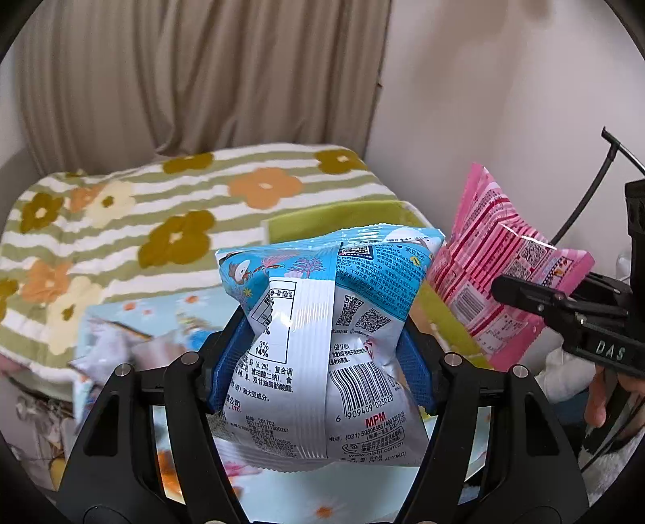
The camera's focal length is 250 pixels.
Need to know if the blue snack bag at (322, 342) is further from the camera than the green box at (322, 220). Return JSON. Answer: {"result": false}
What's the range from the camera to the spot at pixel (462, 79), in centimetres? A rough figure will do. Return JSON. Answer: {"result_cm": 65}
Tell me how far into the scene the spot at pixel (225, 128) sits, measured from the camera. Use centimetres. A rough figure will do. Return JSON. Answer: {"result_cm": 117}
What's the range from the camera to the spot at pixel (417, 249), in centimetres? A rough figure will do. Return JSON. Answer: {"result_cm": 9}
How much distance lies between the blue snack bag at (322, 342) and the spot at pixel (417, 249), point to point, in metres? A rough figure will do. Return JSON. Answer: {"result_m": 0.05}
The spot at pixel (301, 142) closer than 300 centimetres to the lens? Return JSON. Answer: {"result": true}
